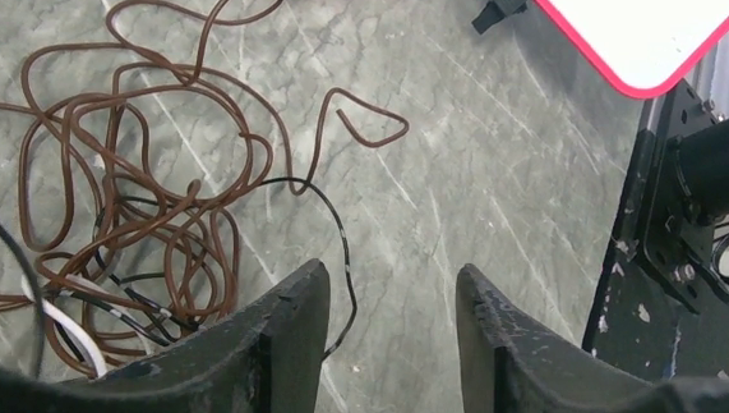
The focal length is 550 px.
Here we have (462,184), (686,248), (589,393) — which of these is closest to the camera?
(589,393)

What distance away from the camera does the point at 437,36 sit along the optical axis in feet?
0.99

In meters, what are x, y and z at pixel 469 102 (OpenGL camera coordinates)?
(0.057, 0.056, -0.296)

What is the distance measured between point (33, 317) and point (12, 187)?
0.04 metres

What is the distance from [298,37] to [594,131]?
210 mm

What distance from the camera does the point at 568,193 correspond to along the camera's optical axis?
0.32 meters

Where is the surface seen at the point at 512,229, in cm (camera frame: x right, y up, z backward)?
(7.7, -1.2, -28.2)

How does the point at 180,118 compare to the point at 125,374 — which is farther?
the point at 180,118

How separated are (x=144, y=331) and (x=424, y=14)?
0.21 m

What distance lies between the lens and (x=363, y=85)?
10.28 inches

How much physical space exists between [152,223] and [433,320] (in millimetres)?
120

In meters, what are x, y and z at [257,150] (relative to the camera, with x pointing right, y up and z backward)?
(-0.041, 0.022, -0.221)

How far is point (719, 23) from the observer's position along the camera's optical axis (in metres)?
0.29

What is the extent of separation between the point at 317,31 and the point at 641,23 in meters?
0.18

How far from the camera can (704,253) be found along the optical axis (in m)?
0.35

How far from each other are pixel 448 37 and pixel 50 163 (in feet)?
0.68

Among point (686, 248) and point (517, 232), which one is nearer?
point (517, 232)

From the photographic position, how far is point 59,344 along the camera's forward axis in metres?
0.17

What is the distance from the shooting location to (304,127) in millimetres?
236

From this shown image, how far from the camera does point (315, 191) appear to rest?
0.23 meters

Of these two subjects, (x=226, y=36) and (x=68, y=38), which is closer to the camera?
(x=68, y=38)

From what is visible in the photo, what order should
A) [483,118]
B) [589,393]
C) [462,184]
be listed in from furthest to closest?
[483,118] → [462,184] → [589,393]

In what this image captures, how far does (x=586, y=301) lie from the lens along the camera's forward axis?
0.966ft
